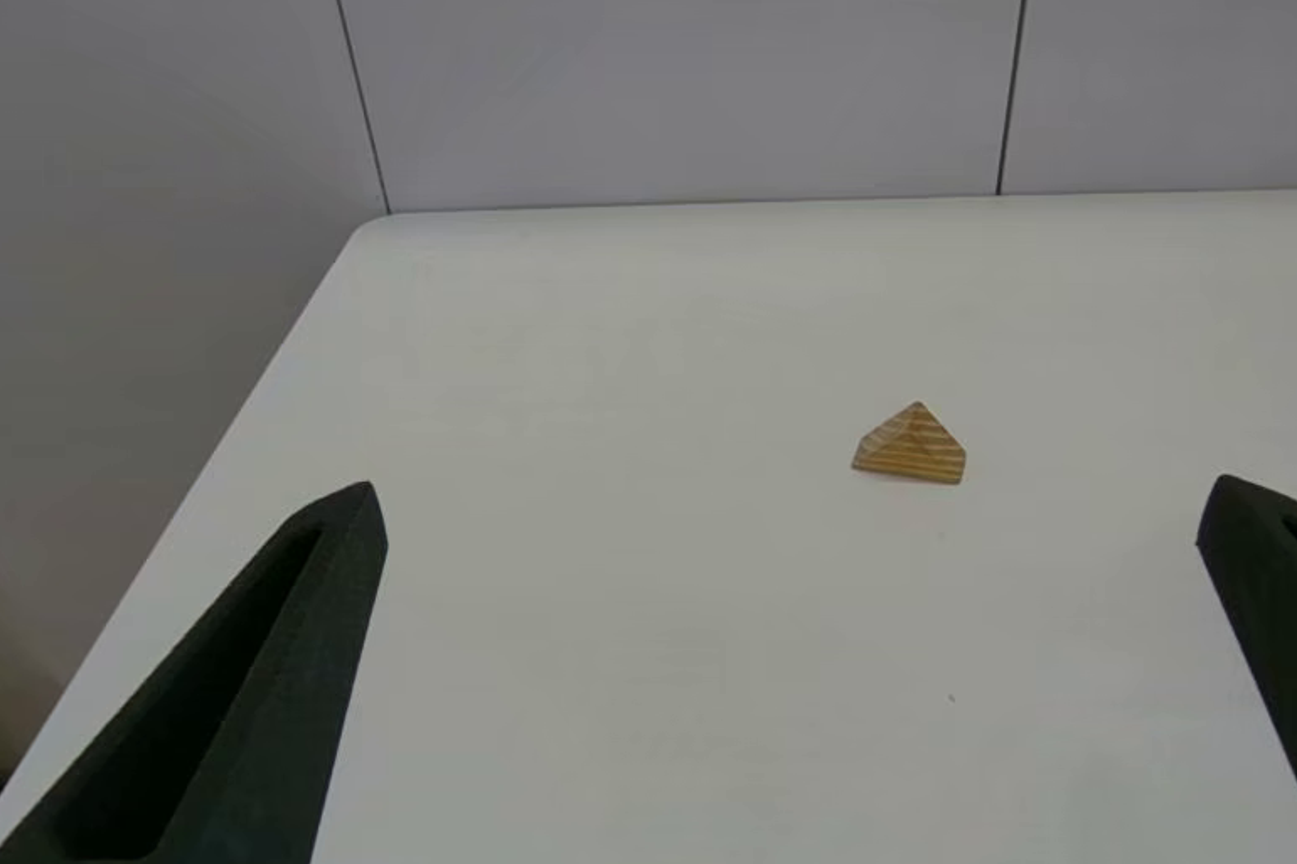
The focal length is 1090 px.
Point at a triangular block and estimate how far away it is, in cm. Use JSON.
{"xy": [910, 450], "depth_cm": 47.9}
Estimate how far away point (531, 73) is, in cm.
65.0
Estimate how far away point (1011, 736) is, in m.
0.37
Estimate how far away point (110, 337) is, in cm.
77.9
